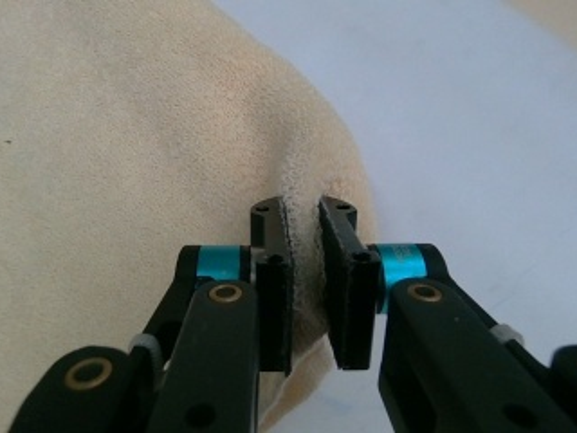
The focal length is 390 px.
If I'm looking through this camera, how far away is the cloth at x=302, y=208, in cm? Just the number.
13.3
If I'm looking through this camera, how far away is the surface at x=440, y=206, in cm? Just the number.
16.7
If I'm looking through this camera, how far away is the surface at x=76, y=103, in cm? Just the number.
17.2
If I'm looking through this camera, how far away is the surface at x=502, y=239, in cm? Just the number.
16.3
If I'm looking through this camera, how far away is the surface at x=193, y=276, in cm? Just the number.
8.4
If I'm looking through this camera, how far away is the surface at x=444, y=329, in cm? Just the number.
6.4
